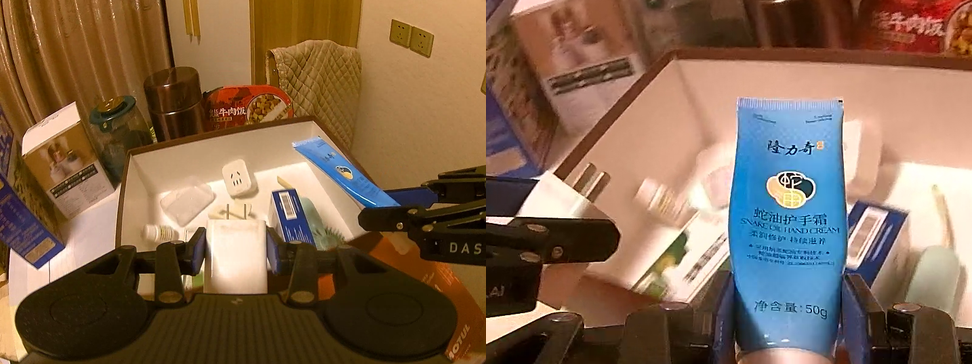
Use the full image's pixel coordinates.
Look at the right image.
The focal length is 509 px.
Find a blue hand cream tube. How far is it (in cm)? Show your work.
Position in the image: (788, 211)
Edges: (730, 261), (845, 261)
Apparent size = 845 - 730 = 115 px
Physical size ≈ 3.3 cm
Depth = focal length · physical size / apparent size = 509 · 3.3 / 115 = 14.6 cm
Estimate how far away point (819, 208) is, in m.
0.156
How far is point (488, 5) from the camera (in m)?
0.486
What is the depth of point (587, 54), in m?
0.526
